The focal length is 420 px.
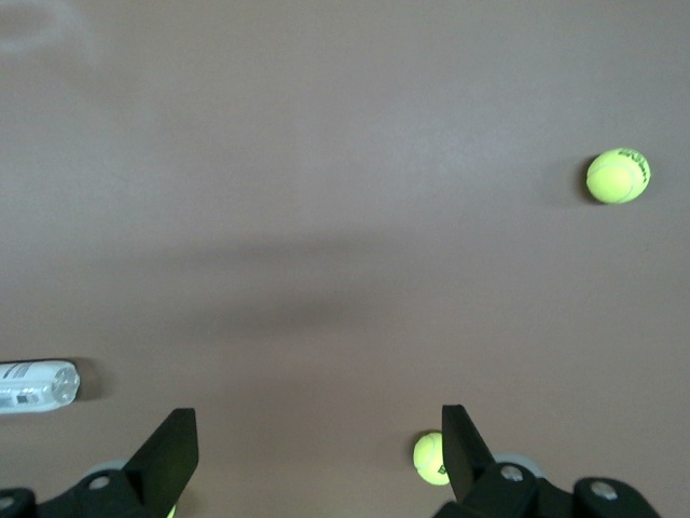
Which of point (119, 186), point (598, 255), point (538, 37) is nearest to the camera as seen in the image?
point (538, 37)

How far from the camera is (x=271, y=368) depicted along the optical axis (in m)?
0.640

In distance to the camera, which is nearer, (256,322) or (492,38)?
(492,38)

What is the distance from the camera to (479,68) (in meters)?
0.542

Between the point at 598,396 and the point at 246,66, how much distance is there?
0.686 metres

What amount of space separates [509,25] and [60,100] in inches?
24.79

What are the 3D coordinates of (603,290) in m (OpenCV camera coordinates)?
(0.356, 0.042, 0.577)

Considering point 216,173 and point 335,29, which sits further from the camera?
point 216,173

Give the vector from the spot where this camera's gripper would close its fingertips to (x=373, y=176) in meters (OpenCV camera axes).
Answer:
(0.047, -0.176, 0.413)

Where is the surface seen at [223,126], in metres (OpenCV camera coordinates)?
(-0.174, -0.188, 0.583)

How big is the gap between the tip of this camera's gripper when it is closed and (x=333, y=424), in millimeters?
522

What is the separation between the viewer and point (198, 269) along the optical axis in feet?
2.042

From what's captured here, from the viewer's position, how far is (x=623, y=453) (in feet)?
2.015

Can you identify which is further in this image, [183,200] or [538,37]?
[183,200]

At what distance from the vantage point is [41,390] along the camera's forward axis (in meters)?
0.606

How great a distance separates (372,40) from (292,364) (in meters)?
0.471

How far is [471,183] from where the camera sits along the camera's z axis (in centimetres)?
56.8

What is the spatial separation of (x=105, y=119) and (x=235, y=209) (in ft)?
0.751

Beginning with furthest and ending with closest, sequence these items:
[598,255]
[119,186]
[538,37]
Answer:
1. [119,186]
2. [598,255]
3. [538,37]

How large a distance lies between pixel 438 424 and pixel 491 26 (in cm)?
56.2

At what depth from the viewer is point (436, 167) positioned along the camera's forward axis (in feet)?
1.864

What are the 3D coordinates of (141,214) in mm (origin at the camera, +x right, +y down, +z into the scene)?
(-305, -69, 616)

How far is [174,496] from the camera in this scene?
0.129 meters

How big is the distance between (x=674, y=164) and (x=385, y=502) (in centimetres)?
64.3

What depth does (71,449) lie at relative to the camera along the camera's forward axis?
697 millimetres

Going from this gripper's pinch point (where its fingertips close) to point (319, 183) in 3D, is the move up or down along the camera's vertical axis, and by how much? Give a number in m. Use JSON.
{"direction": "up", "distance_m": 0.167}

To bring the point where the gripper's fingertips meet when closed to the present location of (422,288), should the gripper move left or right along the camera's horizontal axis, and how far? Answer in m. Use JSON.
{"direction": "right", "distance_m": 0.118}
